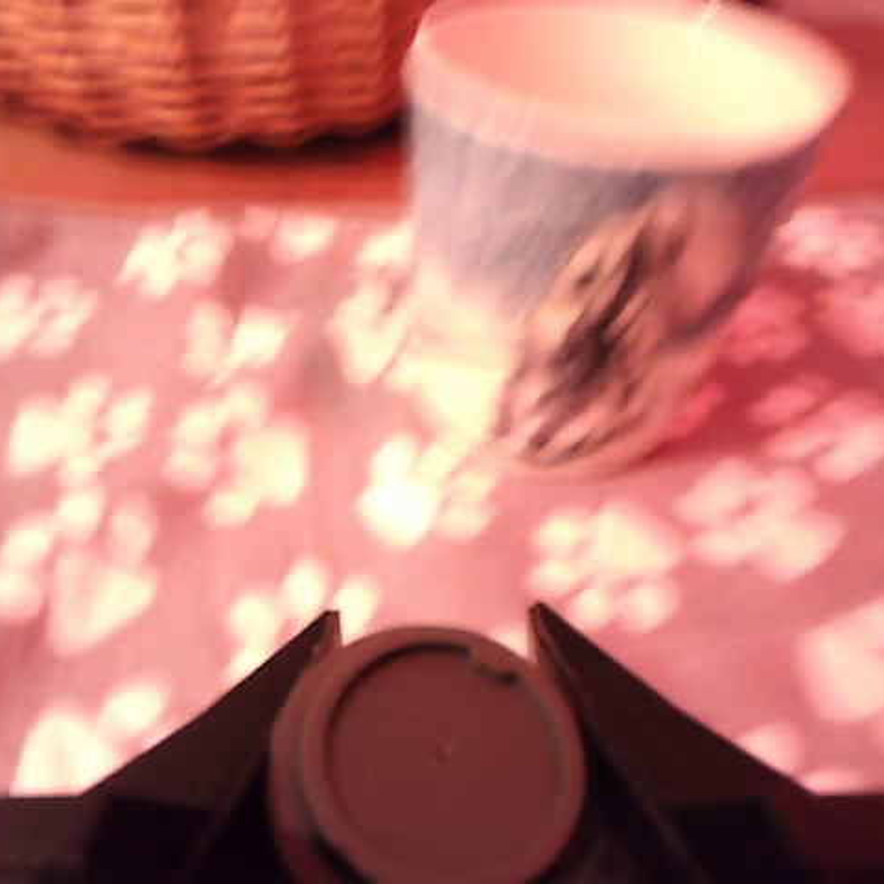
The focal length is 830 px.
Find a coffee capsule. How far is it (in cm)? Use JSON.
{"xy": [430, 757], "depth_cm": 8.3}
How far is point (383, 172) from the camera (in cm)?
32.1
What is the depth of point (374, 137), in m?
0.343
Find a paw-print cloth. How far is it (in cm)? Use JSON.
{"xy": [80, 479], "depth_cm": 19.7}
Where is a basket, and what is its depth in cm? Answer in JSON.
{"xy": [172, 74], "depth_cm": 26.1}
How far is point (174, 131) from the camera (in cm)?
27.7
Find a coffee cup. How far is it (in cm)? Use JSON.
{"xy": [612, 221], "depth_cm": 14.6}
